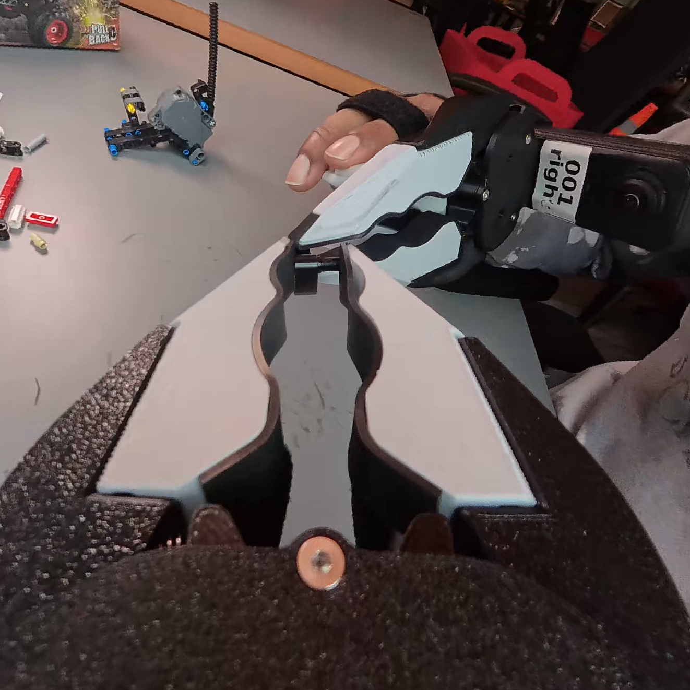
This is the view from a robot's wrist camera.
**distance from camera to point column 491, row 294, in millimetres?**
about 382 millimetres

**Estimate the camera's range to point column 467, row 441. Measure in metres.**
about 0.08 metres

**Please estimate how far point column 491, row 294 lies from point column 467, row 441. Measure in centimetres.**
about 33 centimetres

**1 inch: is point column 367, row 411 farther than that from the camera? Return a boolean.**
true

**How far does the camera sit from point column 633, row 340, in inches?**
about 69 inches

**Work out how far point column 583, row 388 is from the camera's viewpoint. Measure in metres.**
about 0.32 metres

